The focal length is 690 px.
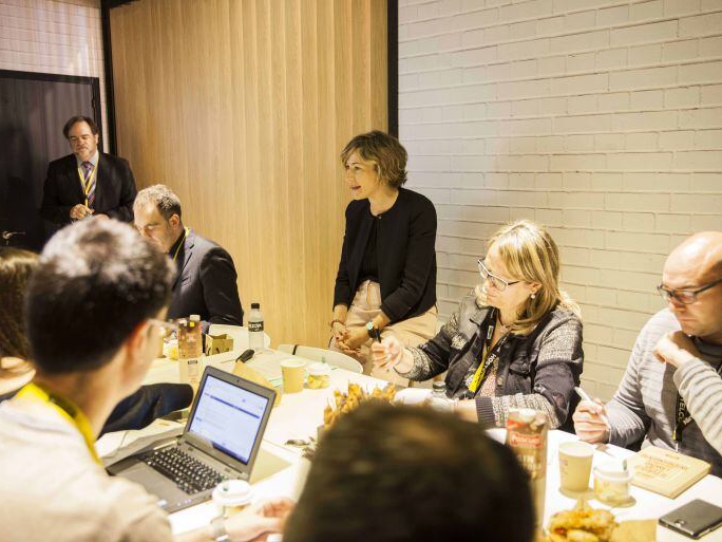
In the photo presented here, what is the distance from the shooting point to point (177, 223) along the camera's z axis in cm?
361

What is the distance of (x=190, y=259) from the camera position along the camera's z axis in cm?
358

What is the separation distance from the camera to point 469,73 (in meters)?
4.01

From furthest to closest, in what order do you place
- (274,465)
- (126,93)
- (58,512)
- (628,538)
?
1. (126,93)
2. (274,465)
3. (628,538)
4. (58,512)

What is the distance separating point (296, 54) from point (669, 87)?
8.09 ft

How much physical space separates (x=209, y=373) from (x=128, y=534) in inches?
42.5

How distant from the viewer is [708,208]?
320cm

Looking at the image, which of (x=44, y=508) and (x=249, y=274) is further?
(x=249, y=274)

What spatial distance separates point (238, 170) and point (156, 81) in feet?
4.64

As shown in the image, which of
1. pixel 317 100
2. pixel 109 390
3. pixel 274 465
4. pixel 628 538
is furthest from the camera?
pixel 317 100

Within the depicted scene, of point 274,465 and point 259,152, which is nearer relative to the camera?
point 274,465

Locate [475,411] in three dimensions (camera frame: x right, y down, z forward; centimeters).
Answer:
(37, 45, 224)

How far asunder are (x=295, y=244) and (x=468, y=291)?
55.7 inches

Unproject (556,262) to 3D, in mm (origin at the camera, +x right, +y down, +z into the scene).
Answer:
(706, -30, 2508)

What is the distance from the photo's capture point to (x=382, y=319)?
12.1 feet

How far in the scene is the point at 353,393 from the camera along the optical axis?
2088mm

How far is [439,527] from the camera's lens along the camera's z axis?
0.52m

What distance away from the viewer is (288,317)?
5.07 m

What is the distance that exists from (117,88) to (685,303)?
5843 millimetres

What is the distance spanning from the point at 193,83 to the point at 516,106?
2992 mm

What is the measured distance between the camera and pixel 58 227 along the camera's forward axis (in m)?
6.00

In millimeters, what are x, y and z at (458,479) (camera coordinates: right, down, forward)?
(76, 161, 537)

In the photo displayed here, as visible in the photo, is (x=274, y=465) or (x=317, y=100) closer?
(x=274, y=465)
